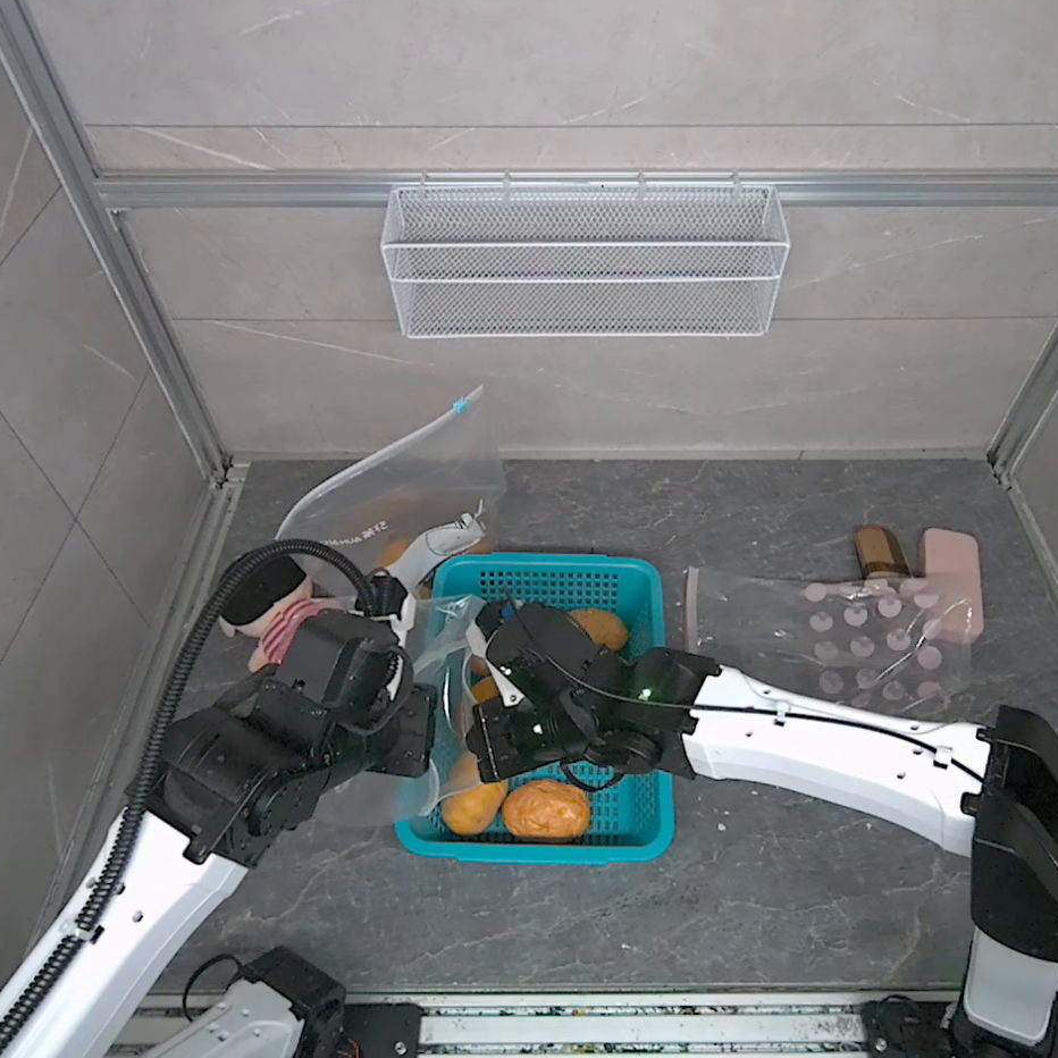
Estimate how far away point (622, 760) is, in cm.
57.5
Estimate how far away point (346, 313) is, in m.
1.064
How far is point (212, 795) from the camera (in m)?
0.449
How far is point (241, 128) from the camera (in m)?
0.894
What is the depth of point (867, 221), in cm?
100.1
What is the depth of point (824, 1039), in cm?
76.4
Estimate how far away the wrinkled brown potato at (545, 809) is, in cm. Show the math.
Real size ≈ 9.3 cm
Opposite edges: (500, 809), (590, 809)
Apparent size = 590 - 500 = 90 px
Focal length ≈ 830 px
Distance from the camera = focal length · real size / apparent size = 830 · 9.3 / 90 = 85.8 cm
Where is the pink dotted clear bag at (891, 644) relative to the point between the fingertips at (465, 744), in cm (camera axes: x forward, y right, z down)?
17.2, 46.7, -7.0
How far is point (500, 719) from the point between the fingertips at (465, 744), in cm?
10.3
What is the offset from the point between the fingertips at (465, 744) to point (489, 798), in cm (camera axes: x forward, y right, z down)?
7.7, 1.5, 7.6
